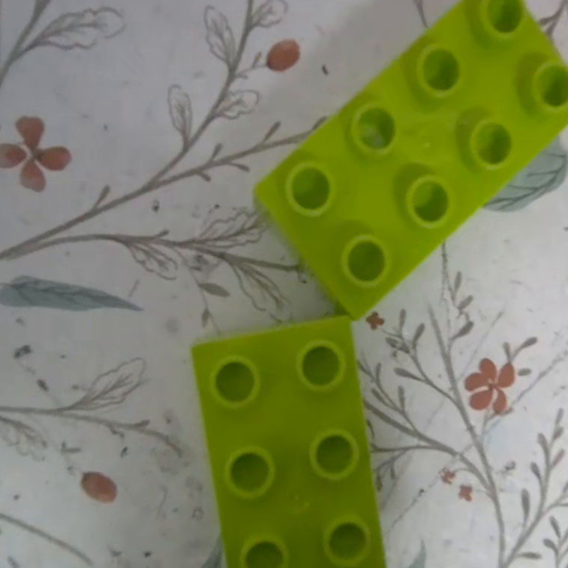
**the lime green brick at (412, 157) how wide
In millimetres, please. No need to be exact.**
30 millimetres

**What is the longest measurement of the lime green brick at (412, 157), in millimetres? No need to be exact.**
62 millimetres

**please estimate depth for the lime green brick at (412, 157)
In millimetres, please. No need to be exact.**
95 millimetres

